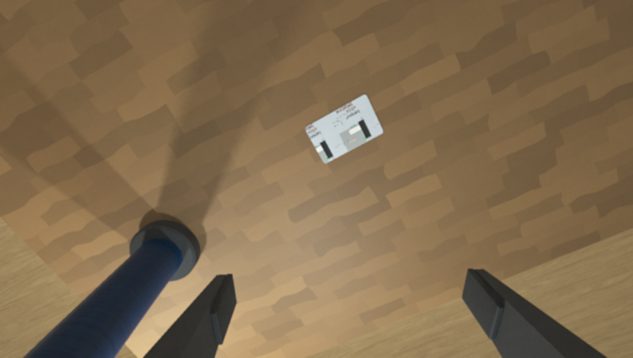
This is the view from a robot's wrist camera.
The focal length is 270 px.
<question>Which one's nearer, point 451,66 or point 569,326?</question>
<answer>Point 451,66</answer>
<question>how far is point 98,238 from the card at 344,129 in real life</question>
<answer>37.7 centimetres</answer>
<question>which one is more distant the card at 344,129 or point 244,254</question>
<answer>Point 244,254</answer>
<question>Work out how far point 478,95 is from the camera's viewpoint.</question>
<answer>33.5 centimetres</answer>
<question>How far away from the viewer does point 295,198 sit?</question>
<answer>37.3 centimetres</answer>
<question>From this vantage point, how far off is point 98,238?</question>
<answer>38.6 centimetres</answer>
